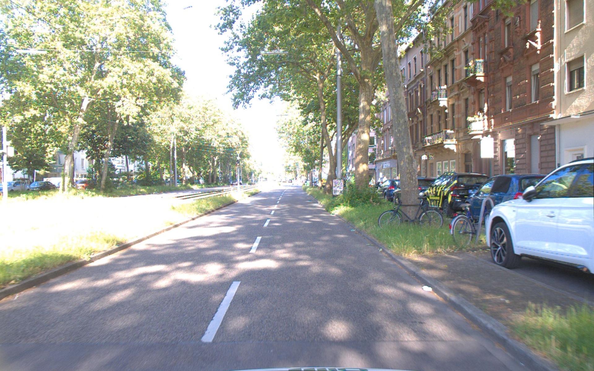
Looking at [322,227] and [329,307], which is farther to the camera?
[322,227]

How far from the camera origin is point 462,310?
19.7 feet

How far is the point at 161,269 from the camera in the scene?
28.1 ft

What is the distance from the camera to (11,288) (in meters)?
6.59

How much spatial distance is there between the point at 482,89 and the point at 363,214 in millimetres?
22689

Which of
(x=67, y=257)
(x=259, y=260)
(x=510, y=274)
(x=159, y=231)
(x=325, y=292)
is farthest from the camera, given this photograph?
(x=159, y=231)

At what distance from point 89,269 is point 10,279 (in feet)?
6.15

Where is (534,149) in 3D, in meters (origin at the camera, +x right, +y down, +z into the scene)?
(13.14, -1.79, 28.27)

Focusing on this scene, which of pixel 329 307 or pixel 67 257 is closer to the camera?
pixel 329 307

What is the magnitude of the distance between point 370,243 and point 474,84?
27.2m

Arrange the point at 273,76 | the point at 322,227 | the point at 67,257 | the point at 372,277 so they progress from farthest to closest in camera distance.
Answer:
the point at 273,76, the point at 322,227, the point at 67,257, the point at 372,277

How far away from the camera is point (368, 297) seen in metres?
6.74

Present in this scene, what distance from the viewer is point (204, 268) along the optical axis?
8.85 metres

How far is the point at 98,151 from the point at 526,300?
65941 mm

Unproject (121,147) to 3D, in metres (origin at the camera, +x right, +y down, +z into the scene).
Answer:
(-23.53, -4.31, 65.07)

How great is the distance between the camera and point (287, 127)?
79.0 meters

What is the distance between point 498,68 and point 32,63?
107 feet

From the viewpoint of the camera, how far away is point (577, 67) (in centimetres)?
2391

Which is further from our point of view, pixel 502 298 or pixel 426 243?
pixel 426 243

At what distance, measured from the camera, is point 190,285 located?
737 cm

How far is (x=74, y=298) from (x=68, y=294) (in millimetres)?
345

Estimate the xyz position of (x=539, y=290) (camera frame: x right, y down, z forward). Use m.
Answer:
(3.06, 1.33, 6.44)

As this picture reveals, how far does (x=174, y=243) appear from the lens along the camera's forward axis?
40.1 feet
